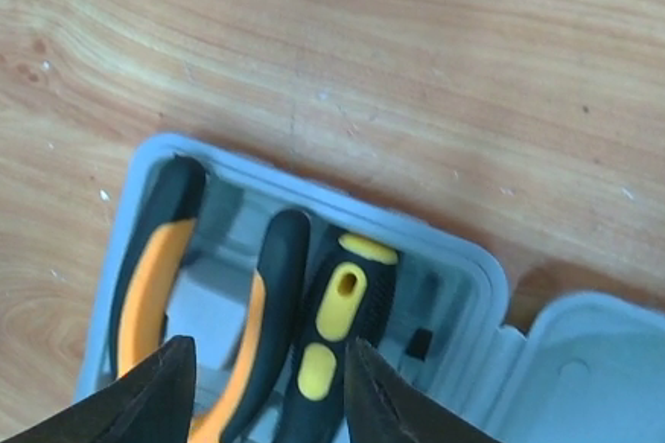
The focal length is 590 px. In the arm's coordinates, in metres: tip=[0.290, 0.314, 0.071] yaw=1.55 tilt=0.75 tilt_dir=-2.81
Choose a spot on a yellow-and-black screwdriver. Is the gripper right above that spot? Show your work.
Yellow-and-black screwdriver: pixel (347, 306)
Where the gripper would land: (300, 326)
Error right in the image ≈ 0.015 m
Error up in the image ≈ 0.007 m
Image right, in the arm's axes = (cos(yaw), sin(yaw)) = (cos(1.55), sin(1.55)) = (0.021, 1.000)
Image up, in the arm's axes = (-sin(yaw), cos(yaw)) = (-1.000, 0.021)
Move = error right × image right + error up × image up = 0.015 × (0.021, 1.000) + 0.007 × (-1.000, 0.021) = (-0.007, 0.015) m
New position = tip + move = (0.290, 0.314) + (-0.007, 0.015) = (0.283, 0.329) m
Length of the move = √((-0.007)² + 0.015²) = 0.017 m
Lined up (within 0.02 m)? 0.017 < 0.02, so yes
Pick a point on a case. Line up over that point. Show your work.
Case: pixel (607, 375)
Where the gripper would land: (300, 326)
Error right in the image ≈ 0.088 m
Error up in the image ≈ -0.013 m
Image right, in the arm's axes = (cos(yaw), sin(yaw)) = (cos(1.55), sin(1.55)) = (0.021, 1.000)
Image up, in the arm's axes = (-sin(yaw), cos(yaw)) = (-1.000, 0.021)
Move = error right × image right + error up × image up = 0.088 × (0.021, 1.000) + (-0.013) × (-1.000, 0.021) = (0.015, 0.088) m
New position = tip + move = (0.290, 0.314) + (0.015, 0.088) = (0.305, 0.402) m
Length of the move = √(0.015² + 0.088²) = 0.089 m
Lined up before the move (within 0.02 m)? 0.089 ≥ 0.02, so no
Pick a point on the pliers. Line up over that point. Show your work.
Pliers: pixel (162, 235)
Where the gripper would land: (300, 326)
Error right in the image ≈ -0.040 m
Error up in the image ≈ 0.026 m
Image right, in the arm's axes = (cos(yaw), sin(yaw)) = (cos(1.55), sin(1.55)) = (0.021, 1.000)
Image up, in the arm's axes = (-sin(yaw), cos(yaw)) = (-1.000, 0.021)
Move = error right × image right + error up × image up = -0.040 × (0.021, 1.000) + 0.026 × (-1.000, 0.021) = (-0.027, -0.039) m
New position = tip + move = (0.290, 0.314) + (-0.027, -0.039) = (0.263, 0.275) m
Length of the move = √((-0.027)² + (-0.039)²) = 0.047 m
Lined up before the move (within 0.02 m)? 0.047 ≥ 0.02, so no
